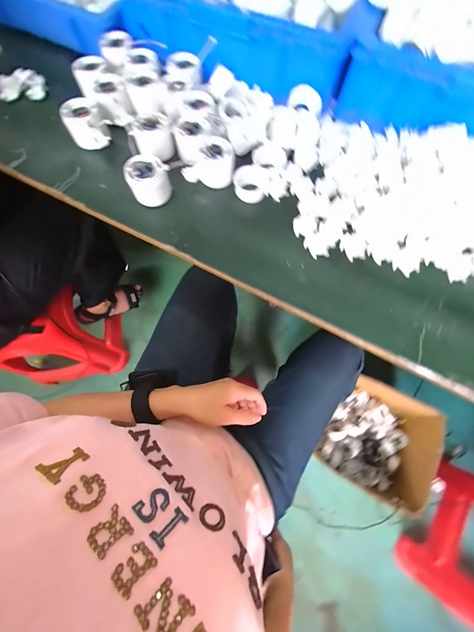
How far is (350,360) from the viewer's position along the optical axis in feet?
1.65

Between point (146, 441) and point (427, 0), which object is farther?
point (427, 0)

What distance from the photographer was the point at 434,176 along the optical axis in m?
0.39

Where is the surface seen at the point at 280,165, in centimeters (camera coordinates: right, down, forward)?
(7.4, -25.5, 43.9)

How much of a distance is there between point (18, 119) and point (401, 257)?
759 mm

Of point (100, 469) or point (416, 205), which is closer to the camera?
point (100, 469)

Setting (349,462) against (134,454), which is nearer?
(134,454)

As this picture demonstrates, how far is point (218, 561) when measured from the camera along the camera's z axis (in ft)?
0.60

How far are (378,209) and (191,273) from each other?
0.38m

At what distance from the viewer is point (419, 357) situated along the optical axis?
1.166ft

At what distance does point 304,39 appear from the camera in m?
0.40

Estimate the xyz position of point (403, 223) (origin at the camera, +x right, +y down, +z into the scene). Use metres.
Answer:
(0.258, -0.143, 0.403)

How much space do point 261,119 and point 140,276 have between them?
890 millimetres

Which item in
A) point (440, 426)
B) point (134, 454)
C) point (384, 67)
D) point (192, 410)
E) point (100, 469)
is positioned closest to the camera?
point (100, 469)

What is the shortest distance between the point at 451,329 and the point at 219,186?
1.362 feet

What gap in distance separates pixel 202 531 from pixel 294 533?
3.055ft

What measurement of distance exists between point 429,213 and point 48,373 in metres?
1.10

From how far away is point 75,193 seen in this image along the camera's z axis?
451 mm

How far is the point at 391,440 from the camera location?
2.906 feet

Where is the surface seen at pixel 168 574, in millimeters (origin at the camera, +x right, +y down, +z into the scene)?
(-43, 164, 165)

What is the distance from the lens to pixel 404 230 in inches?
15.83

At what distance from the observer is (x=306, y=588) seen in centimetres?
84.1

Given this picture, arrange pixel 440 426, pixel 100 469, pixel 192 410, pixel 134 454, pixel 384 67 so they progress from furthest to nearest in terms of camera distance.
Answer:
pixel 440 426, pixel 384 67, pixel 192 410, pixel 134 454, pixel 100 469
